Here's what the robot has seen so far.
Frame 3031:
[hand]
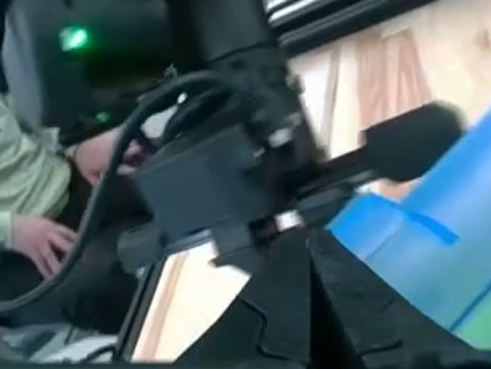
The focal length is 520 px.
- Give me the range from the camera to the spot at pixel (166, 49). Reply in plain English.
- I'd say 23.1 cm.
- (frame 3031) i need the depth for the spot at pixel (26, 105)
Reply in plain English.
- Its depth is about 21.6 cm.
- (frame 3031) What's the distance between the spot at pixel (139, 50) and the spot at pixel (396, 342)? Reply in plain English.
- About 18.7 cm.
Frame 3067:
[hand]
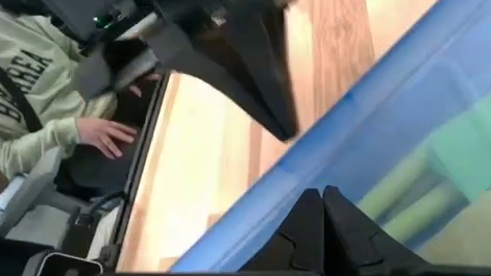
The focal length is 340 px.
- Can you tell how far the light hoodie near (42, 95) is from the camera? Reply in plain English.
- Roughly 106.7 cm.
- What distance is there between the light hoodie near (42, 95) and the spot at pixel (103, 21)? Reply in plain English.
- They're about 108.5 cm apart.
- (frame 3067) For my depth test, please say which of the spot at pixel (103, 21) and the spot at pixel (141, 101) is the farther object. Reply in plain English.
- It would be the spot at pixel (141, 101).
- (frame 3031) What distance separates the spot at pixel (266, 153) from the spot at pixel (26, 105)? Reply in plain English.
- 10.3 cm or so.
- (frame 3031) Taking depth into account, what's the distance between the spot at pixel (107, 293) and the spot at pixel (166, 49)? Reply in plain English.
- ~91.9 cm
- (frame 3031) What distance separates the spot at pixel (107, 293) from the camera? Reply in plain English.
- 107.0 cm from the camera.
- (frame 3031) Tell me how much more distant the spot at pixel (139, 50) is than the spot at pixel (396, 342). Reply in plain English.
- About 15.9 cm.
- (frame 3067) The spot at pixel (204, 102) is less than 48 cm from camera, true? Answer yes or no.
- yes
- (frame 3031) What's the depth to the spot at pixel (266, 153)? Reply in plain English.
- Roughly 19.6 cm from the viewpoint.
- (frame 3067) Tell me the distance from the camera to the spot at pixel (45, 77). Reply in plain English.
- I'd estimate 108.5 cm.
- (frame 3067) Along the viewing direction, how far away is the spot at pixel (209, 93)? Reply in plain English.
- 32.7 cm from the camera.
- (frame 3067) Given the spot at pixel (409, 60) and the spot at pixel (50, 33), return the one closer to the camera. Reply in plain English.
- It looks like the spot at pixel (409, 60) is nearer.
